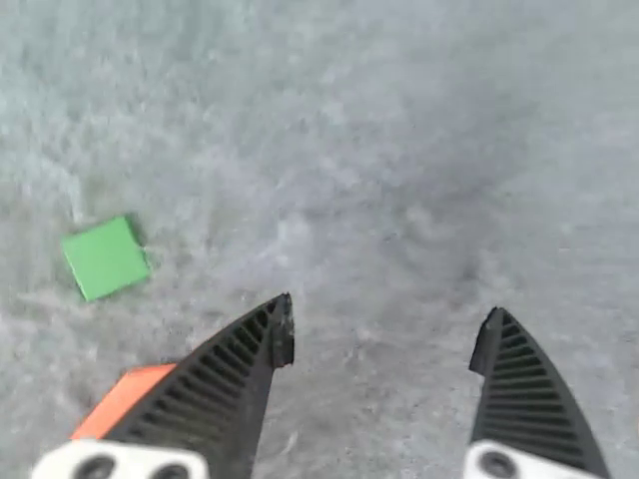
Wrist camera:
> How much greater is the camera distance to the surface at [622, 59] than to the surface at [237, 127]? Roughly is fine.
6 centimeters
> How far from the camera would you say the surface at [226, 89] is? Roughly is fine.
26 centimeters
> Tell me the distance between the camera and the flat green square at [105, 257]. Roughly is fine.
25 centimeters
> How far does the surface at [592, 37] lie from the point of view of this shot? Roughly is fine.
32 centimeters
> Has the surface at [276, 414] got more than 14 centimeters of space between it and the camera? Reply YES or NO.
YES
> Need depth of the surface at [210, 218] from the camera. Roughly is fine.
26 centimeters
